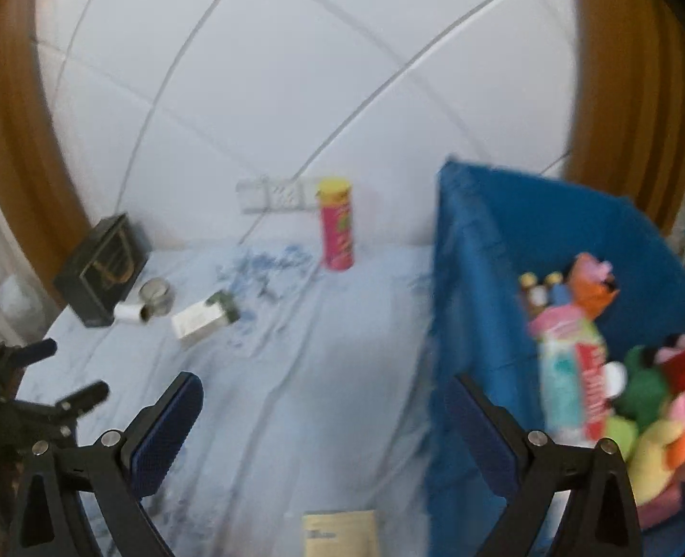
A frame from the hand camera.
[INFO] closest between the small white box located at (204,319) and the flat cream booklet located at (342,542): flat cream booklet
[INFO] lens-to-black box located at (101,270) distance (inches): 21.6
[INFO] the pink can located at (338,223) depth (inches): 24.0
[INFO] the pale blue sheet located at (331,345) distance from lens (inches): 21.3
